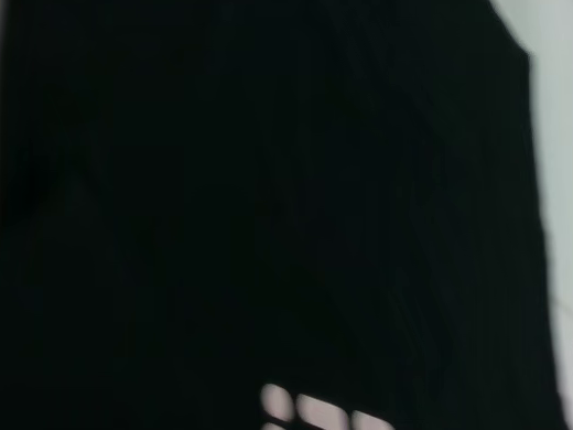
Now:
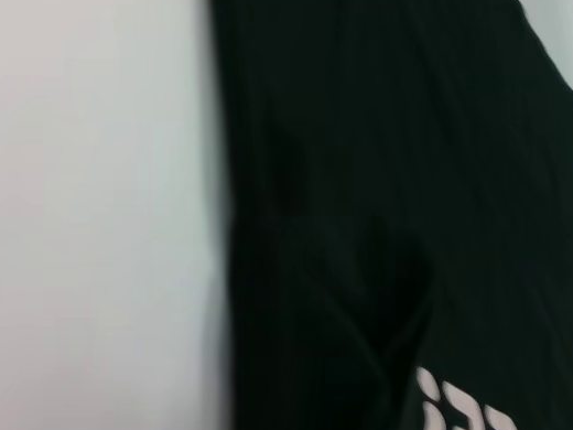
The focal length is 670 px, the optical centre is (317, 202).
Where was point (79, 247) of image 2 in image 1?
out of view
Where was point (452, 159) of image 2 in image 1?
[346, 139]
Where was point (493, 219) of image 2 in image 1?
[394, 203]
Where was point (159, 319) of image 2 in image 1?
out of view
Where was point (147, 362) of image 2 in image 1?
out of view
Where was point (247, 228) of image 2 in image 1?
[14, 259]
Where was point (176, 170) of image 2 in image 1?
out of view
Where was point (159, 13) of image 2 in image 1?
out of view
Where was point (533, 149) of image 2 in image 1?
[461, 117]
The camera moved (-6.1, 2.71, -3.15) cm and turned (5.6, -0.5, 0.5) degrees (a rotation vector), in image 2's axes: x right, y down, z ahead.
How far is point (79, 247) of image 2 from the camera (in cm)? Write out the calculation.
Same point in image 1: out of view, so can't triangulate
Depth ≈ 17.3 cm
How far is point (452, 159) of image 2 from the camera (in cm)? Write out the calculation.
Same point in image 1: (346, 139)
Lens distortion: small
Without the rotation = (346, 139) rotated by (-5.6, 0.5, -0.5) degrees = (351, 204)
Disparity in x = 351 - 452 = -101 px
Pixels from centre = 351 - 317 = 34 px
Depth = (focal length * move right - pixels from centre * move ahead) / disparity = (670 * (-6.1) - 34 * (-3.15)) / (-101) = (-4087 - (-107.1)) / (-101) = -3979.9 / (-101) = 39.4 cm
